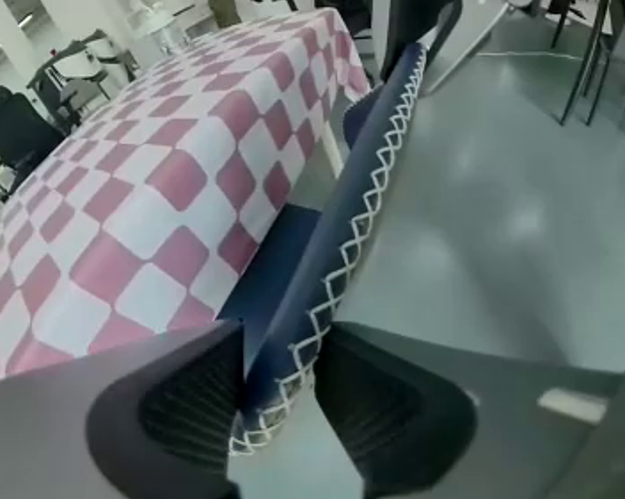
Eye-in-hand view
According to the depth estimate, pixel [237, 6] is 210.9 cm from the camera.
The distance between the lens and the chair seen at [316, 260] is 10.3 cm.
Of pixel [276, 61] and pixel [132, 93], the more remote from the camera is pixel [132, 93].
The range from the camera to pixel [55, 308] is 20.8 cm.
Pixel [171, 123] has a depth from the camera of 34.9 cm.
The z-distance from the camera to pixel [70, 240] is 25.5 cm.
